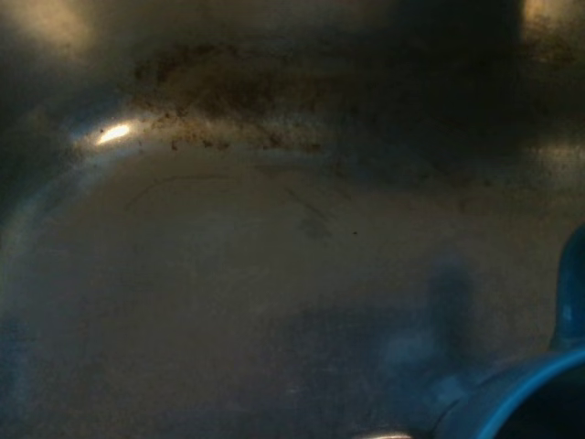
Query: Say the depth of the dull steel basin floor at (x=275, y=273).
Result: 20.0 cm
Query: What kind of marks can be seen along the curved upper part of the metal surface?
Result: There are dark brown, rust-like specks and stains scattered along it.
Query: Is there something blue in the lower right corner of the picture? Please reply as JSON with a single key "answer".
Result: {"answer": "yes"}
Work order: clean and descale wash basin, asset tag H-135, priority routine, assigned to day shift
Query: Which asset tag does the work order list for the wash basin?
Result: H-135
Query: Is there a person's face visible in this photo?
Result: No, there isn't.
